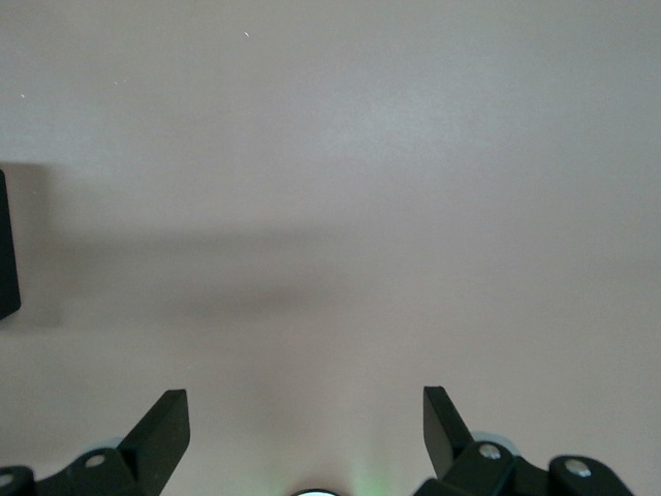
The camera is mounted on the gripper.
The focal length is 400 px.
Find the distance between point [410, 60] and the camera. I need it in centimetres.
around 55.7 centimetres

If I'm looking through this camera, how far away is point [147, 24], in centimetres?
around 54.9 centimetres

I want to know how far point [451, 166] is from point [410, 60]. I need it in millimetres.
around 161 millimetres

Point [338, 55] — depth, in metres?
around 0.556 metres

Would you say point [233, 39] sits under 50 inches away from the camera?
yes

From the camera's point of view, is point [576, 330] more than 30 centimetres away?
yes

